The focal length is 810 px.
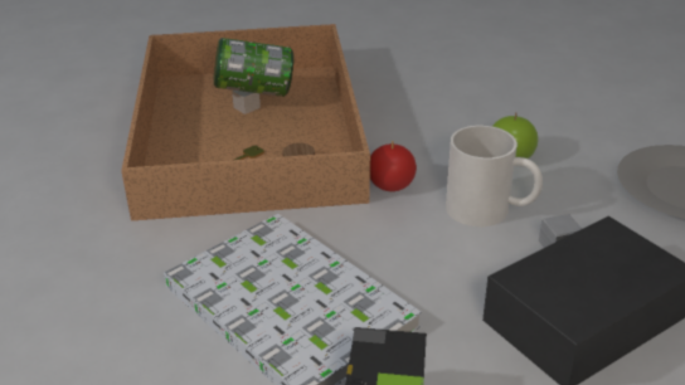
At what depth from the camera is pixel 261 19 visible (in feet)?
5.02

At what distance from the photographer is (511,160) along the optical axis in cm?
95.7

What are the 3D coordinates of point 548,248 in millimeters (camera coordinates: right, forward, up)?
(215, 859, -58)

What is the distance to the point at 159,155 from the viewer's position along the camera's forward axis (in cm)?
113.0

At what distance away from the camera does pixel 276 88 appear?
1186 mm

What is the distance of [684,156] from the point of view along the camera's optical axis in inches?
43.28

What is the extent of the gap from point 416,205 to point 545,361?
11.76 inches

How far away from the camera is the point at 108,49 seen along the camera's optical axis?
1.43 m

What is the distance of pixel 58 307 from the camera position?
881 millimetres

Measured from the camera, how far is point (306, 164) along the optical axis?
39.04 inches

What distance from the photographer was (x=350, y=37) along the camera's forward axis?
1457mm

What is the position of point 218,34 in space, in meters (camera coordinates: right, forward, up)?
(-0.200, 1.300, 0.254)

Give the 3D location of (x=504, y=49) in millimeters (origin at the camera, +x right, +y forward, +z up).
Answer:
(278, 1406, 246)

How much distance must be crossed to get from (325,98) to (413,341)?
60.5 centimetres
